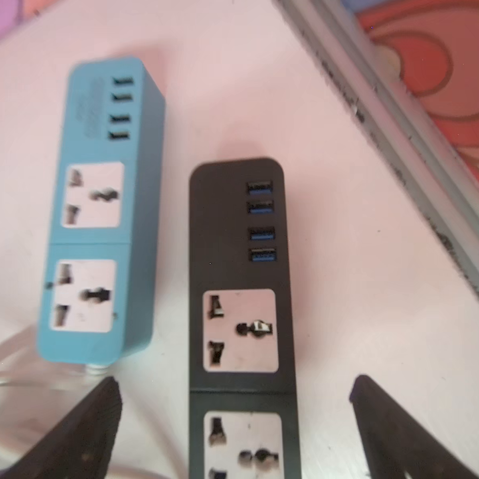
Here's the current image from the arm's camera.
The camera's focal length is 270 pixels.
the blue power strip seen at (101, 199) horizontal side vs hand:
left
the black power strip seen at (237, 231) relative to gripper (centimeters):
0.0 right, 3.1 up, 6.0 forward
the blue power strip seen at (101, 199) ahead of fingertips along the tool axis (centimeters):
8.2
